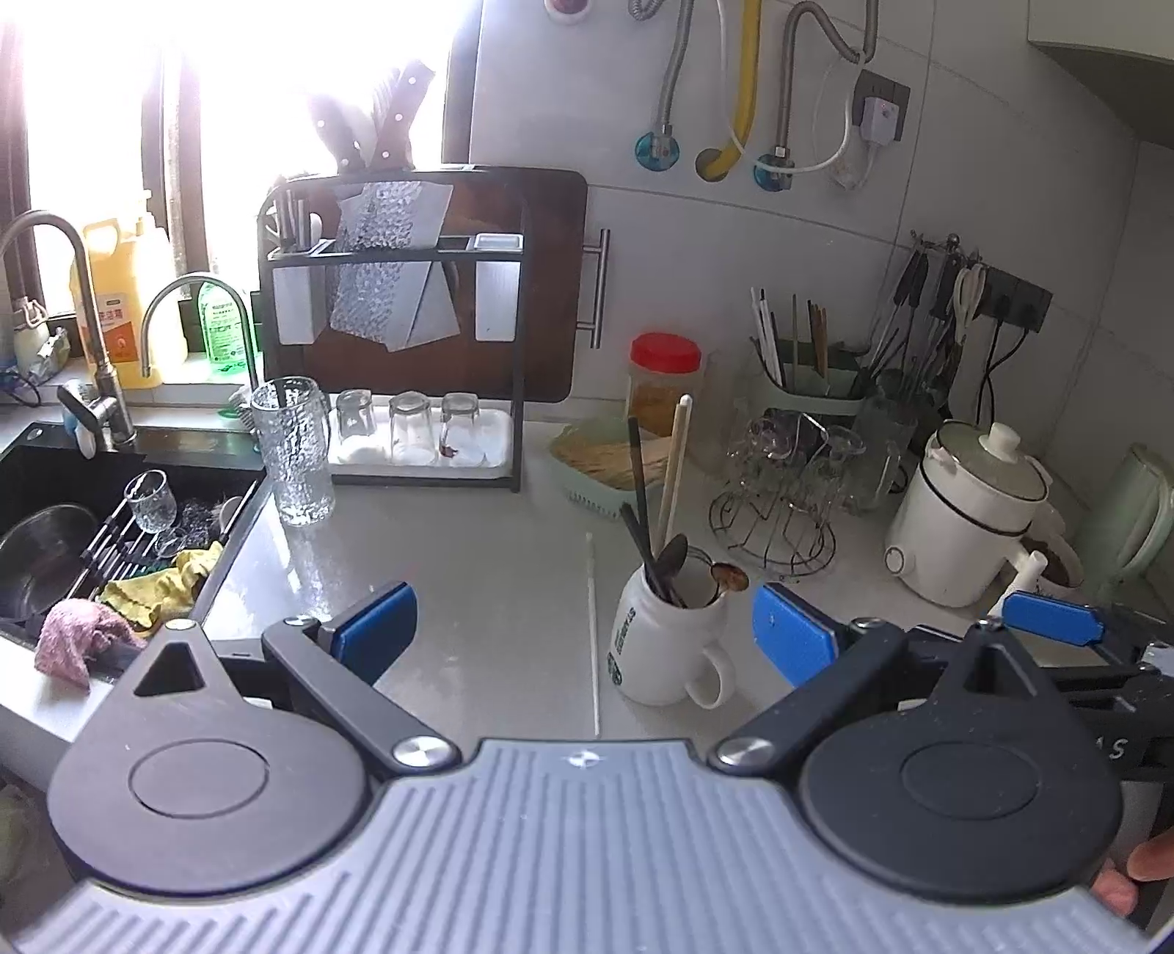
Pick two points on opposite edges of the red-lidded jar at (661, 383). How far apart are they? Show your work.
Real span: about 8.8 cm
Opposite edges: (630, 382), (697, 386)
Apparent span = sqrt((697 - 630)^2 + (386 - 382)^2) = 67 px
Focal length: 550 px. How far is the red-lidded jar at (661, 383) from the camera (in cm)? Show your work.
Distance = focal length * real span / apparent span = 550 * 8.8 / 67 = 72.2 cm
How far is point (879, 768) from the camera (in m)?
0.050
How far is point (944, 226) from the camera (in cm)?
66.0
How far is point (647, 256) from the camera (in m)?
0.684
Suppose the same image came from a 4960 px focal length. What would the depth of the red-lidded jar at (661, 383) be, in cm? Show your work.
Distance = focal length * real span / apparent span = 4960 * 8.8 / 67 = 651.5 cm
